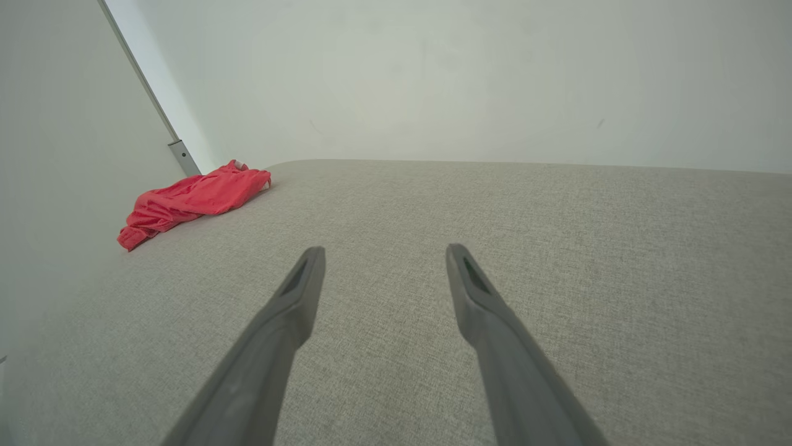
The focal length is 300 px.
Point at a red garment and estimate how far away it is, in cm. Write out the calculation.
Pixel: (210, 194)
Endpoints: (127, 225), (265, 170)
Size in pixels = sqrt((265 - 127)^2 + (225 - 170)^2) = 149 px
Physical size ≈ 20.4 cm
Distance = focal length * physical size / size in pixels = 300 * 20.4 / 149 = 41.1 cm
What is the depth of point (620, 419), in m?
0.120
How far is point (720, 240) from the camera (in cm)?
17.8
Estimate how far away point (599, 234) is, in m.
0.206
